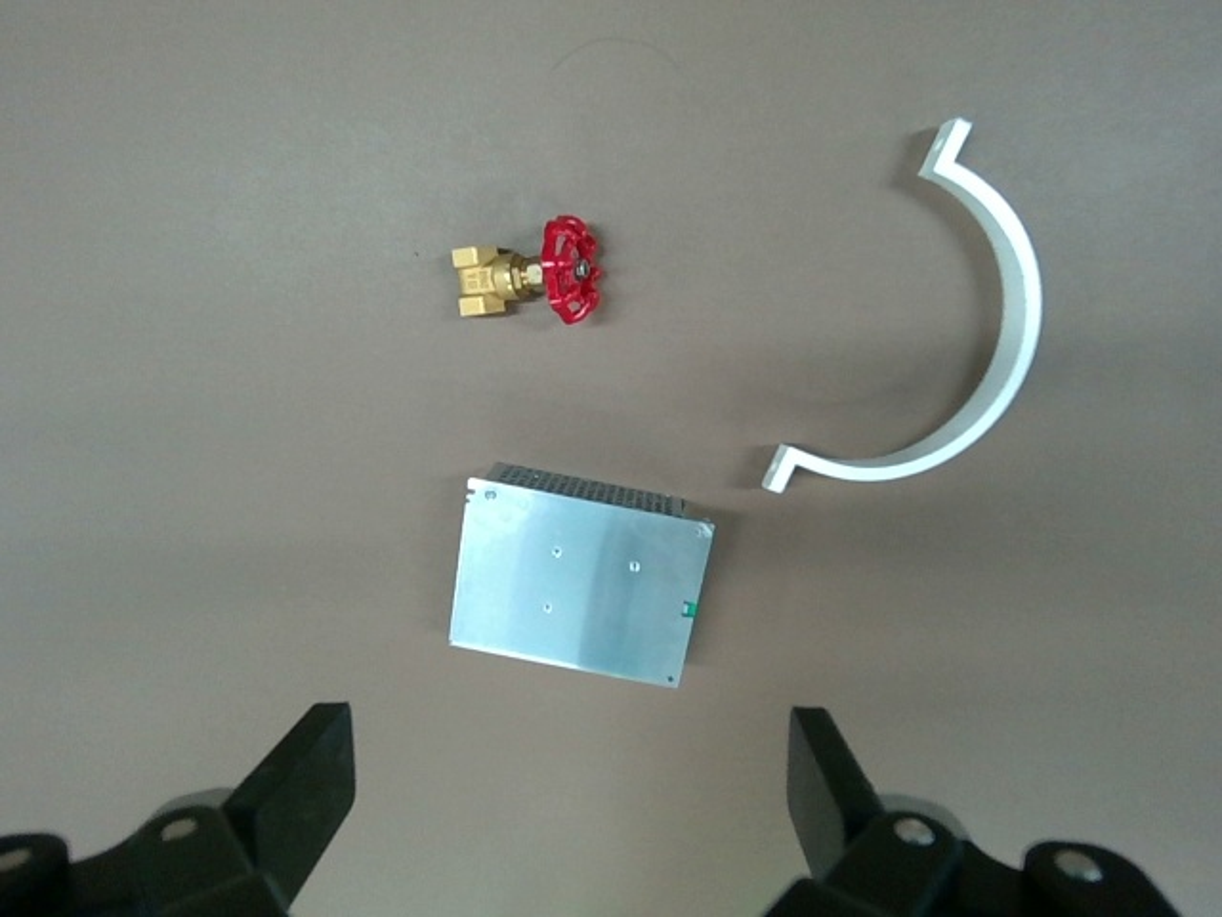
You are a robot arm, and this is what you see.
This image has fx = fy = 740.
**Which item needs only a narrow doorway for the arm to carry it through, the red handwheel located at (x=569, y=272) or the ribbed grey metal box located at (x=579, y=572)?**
the red handwheel

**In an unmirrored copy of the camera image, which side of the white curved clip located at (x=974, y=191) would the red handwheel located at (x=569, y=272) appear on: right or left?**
left

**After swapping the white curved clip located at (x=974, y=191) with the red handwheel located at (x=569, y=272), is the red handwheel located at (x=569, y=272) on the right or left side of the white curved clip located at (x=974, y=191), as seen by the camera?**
right

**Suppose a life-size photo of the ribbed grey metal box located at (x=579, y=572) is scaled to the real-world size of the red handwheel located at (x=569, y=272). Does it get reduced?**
yes

